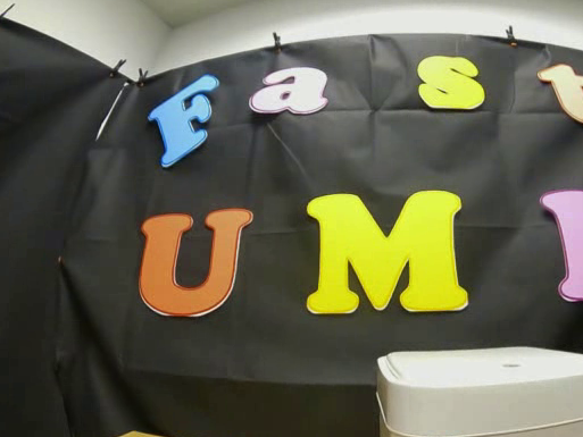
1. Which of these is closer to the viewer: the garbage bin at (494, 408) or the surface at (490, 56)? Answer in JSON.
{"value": "garbage bin at (494, 408)"}
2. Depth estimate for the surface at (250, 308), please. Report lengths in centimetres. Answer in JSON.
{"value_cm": 74.6}
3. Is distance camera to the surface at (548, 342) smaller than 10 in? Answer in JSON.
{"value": false}
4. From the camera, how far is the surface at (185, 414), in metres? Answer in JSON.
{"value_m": 0.656}
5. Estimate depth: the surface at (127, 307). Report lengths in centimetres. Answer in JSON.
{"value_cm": 78.9}
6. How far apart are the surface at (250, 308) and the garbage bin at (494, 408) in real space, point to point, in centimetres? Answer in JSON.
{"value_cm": 61.7}
